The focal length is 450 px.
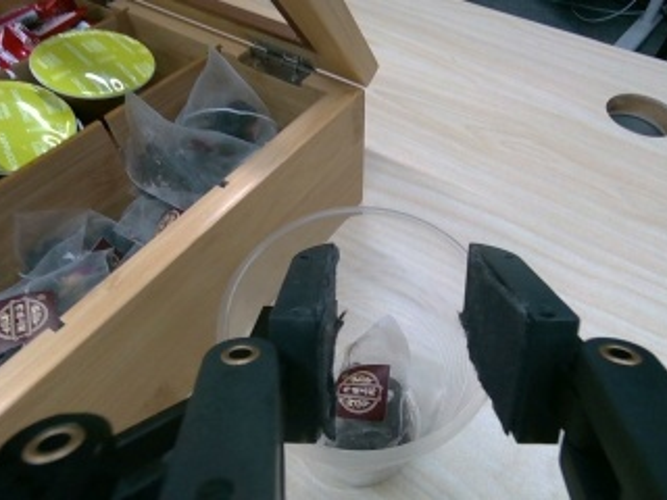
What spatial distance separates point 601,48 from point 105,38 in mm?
366

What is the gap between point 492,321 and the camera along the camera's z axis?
8.4 centimetres

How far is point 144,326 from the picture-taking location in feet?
0.504

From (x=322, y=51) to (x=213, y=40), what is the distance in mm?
72

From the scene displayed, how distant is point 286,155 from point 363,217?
62mm

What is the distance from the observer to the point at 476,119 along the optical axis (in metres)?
0.307

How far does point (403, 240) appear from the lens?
0.134m

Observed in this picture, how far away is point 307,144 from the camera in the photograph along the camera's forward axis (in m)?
0.185

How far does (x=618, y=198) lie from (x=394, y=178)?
0.134 meters

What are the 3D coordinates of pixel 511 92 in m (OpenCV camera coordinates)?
(0.132, -0.116, 0.326)

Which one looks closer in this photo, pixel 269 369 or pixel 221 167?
pixel 269 369

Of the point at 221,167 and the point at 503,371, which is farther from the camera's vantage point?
the point at 221,167

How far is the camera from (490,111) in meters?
0.313

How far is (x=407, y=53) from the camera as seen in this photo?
0.361m

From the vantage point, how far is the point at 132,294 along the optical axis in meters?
0.142

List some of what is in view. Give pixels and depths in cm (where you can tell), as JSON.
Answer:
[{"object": "tea bag", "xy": [367, 401], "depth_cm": 15.5}, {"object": "clear plastic cup", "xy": [380, 240]}]

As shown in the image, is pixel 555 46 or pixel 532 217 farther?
pixel 555 46

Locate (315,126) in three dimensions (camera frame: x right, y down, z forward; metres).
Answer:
(-0.007, -0.052, 0.189)
